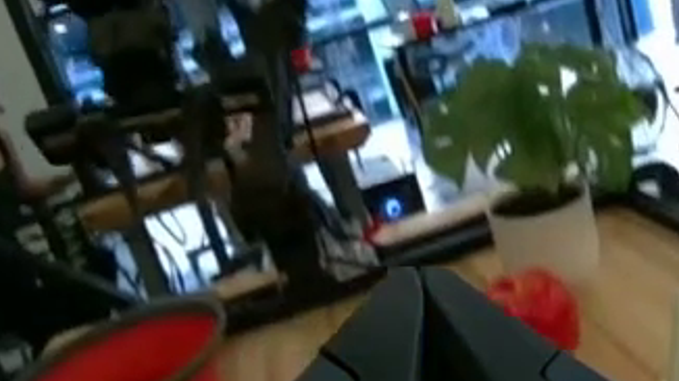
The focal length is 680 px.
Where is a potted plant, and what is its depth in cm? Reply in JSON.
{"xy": [534, 119], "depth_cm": 52.2}
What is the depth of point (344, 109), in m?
1.91
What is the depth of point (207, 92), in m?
0.53
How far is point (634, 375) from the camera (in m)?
0.48
